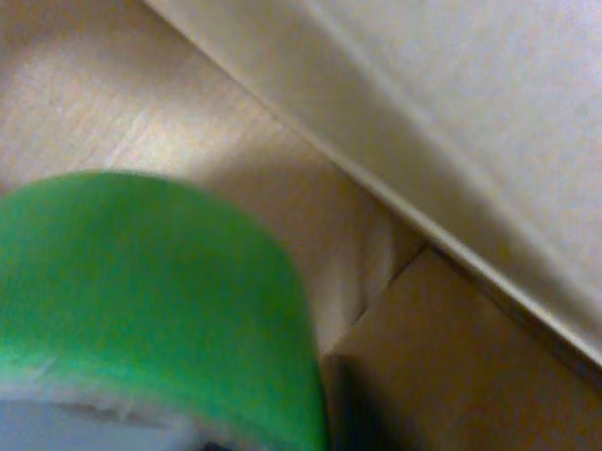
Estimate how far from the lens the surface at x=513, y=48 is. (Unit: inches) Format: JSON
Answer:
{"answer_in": 5.1}
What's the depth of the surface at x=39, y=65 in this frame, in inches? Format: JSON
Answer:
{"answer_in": 4.3}
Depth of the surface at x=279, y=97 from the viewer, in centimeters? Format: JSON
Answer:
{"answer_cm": 12.3}
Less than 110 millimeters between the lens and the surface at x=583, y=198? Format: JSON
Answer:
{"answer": false}
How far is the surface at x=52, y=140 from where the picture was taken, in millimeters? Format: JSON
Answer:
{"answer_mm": 117}
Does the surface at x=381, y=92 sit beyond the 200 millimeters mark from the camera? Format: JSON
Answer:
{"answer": false}
